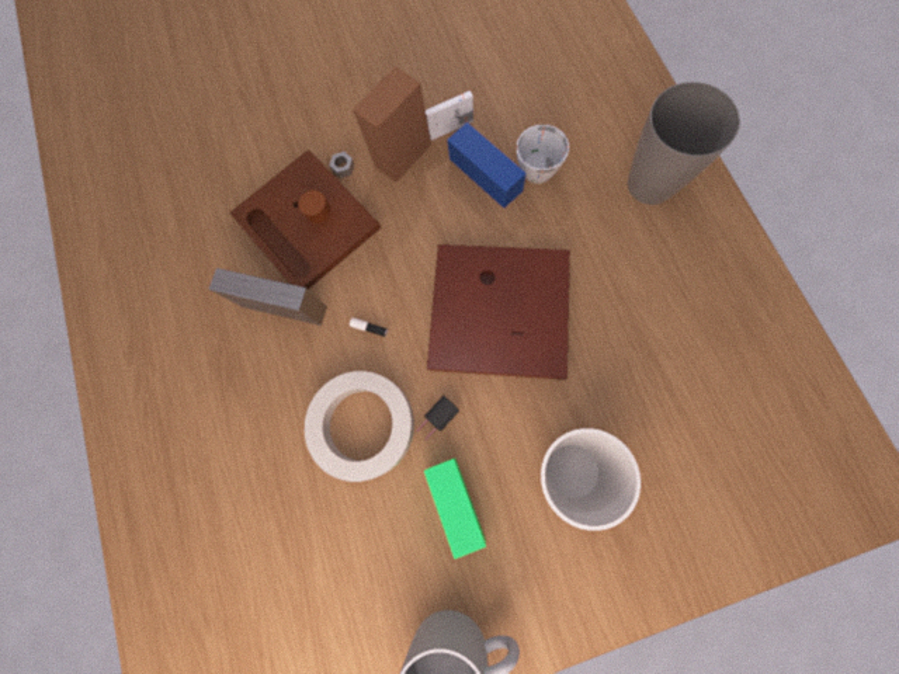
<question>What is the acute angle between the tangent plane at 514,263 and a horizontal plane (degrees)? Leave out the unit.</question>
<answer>0</answer>
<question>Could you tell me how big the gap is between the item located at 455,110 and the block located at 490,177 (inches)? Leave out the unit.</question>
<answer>1.0</answer>
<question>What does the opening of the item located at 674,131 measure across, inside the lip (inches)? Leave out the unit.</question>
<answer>3.1</answer>
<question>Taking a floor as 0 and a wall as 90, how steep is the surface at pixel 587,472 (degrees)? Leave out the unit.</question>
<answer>0</answer>
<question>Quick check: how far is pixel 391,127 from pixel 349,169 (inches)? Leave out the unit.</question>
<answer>4.0</answer>
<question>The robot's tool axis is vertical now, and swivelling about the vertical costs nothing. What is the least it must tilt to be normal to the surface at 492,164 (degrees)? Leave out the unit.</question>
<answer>0</answer>
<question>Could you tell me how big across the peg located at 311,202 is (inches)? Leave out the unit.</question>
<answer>1.3</answer>
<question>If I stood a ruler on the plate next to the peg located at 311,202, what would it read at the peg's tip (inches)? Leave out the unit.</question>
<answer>0.8</answer>
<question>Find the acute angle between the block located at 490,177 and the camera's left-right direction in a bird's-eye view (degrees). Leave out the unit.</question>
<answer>47</answer>
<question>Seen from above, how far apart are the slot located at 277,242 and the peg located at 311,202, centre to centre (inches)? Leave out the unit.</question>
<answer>2.4</answer>
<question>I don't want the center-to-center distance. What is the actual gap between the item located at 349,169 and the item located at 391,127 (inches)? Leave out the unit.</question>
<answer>1.1</answer>
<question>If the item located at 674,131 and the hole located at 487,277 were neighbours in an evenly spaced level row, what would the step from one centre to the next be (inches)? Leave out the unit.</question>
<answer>9.1</answer>
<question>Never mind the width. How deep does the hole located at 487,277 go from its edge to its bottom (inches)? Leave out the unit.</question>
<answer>0.5</answer>
